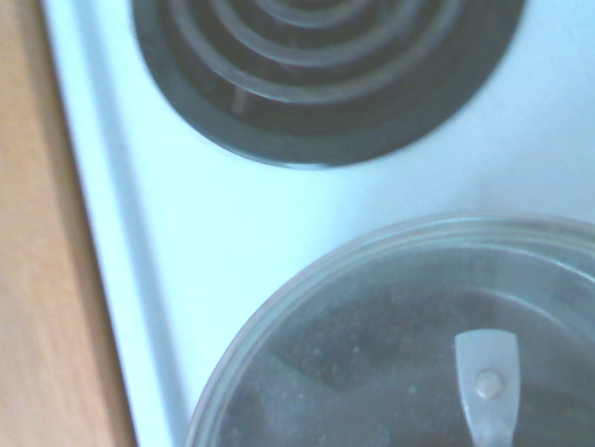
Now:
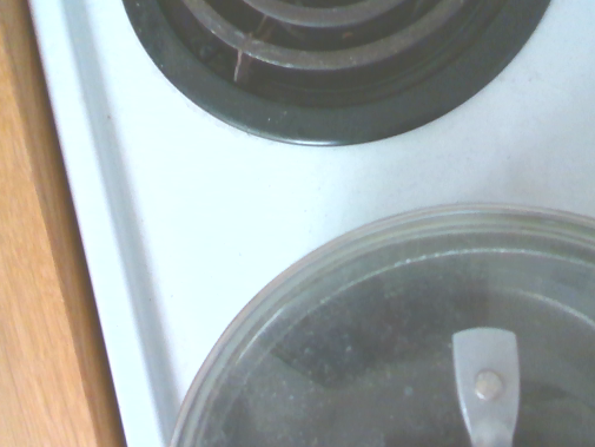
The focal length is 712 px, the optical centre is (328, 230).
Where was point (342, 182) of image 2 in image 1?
[330, 200]
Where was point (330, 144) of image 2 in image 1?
[320, 167]
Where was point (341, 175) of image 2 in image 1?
[329, 194]
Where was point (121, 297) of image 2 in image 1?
[134, 307]
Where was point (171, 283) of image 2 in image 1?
[178, 294]
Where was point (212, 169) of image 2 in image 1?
[215, 191]
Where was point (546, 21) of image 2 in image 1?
[508, 57]
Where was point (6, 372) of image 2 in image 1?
[30, 375]
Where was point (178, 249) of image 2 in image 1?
[184, 263]
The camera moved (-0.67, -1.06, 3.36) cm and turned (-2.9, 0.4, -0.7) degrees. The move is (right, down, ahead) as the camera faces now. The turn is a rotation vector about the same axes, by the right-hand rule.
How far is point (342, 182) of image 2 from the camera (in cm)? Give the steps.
Same point in image 1: (330, 200)
Lens distortion: small
With the camera's turn undone = (330, 200) rotated by (2.9, -0.4, 0.7) degrees = (326, 164)
Disparity in y = 164 − 182 = -18 px
Pixels from centre = 164 − 230 = -66 px
Depth = (focal length × move down − pixels from centre × move ahead) ÷ disparity = (712 × (-1.06) − (-66) × 3.36) ÷ (-18) = (-754.72 − (-221.76)) ÷ (-18) = -532.96 ÷ (-18) = 29.6 cm
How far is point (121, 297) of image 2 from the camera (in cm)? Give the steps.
Same point in image 1: (134, 307)
Lens distortion: small
With the camera's turn undone = (134, 307) rotated by (2.9, -0.4, 0.7) degrees = (129, 268)
Disparity in y = 268 − 297 = -29 px
Pixels from centre = 268 − 230 = 38 px
Depth = (focal length × move down − pixels from centre × move ahead) ÷ disparity = (712 × (-1.06) − 38 × 3.36) ÷ (-29) = (-754.72 − 127.68) ÷ (-29) = -882.4 ÷ (-29) = 30.4 cm
